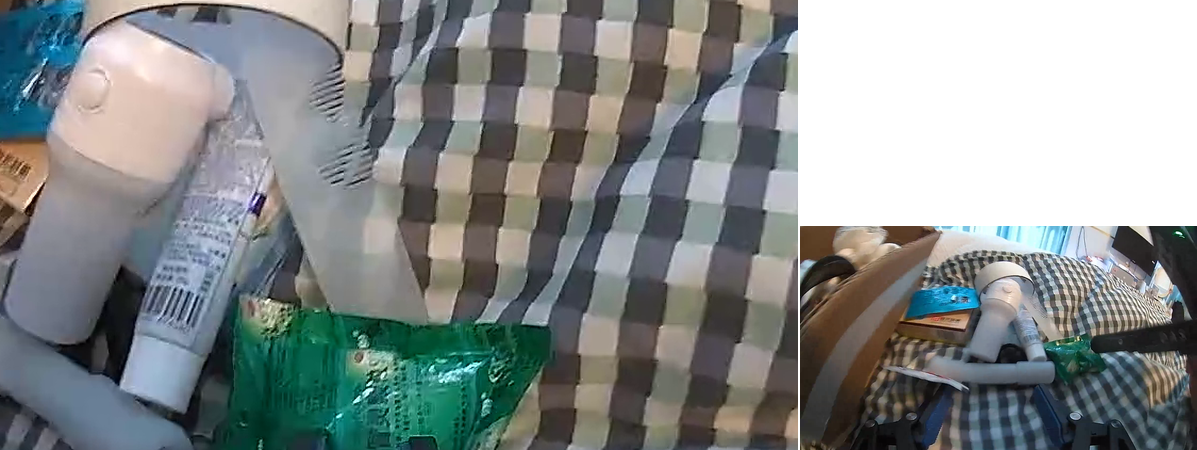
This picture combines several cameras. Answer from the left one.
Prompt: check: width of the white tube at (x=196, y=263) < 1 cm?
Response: No.

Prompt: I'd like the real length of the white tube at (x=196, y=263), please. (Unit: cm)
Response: 7.9 cm.

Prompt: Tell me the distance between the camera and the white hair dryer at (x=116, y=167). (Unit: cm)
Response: 14.5 cm.

